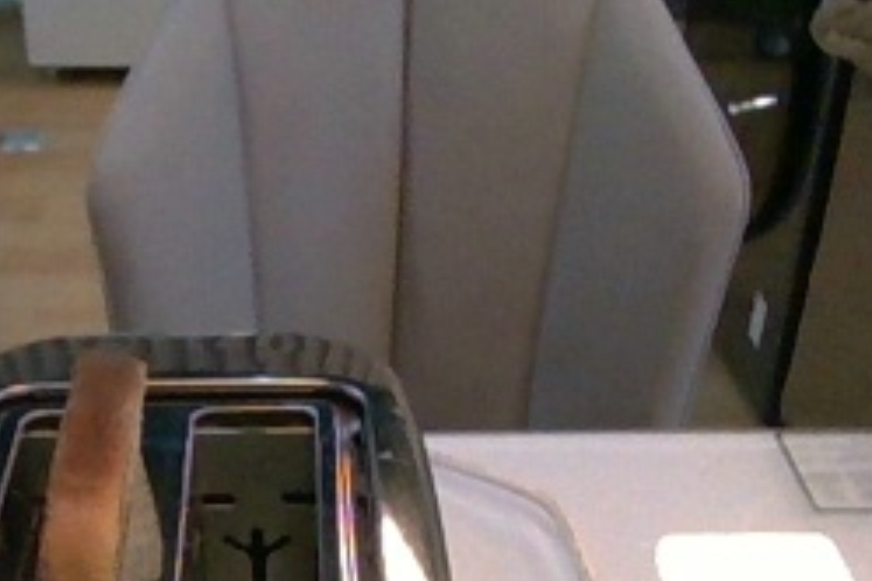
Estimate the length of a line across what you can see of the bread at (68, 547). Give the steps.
True size ≈ 2.0 cm
Edges: (38, 544), (125, 553)
Size in the image = √((125 − 38)² + (553 − 544)²) = 87 px
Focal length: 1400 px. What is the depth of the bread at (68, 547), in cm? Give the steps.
Depth = focal length × true size / size in the image = 1400 × 2.0 / 87 = 32.2 cm
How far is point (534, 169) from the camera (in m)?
1.106
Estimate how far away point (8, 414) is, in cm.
43.2
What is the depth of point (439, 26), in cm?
110.0
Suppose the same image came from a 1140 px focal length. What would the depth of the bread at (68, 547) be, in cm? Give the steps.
Depth = focal length × true size / size in the image = 1140 × 2.0 / 87 = 26.2 cm
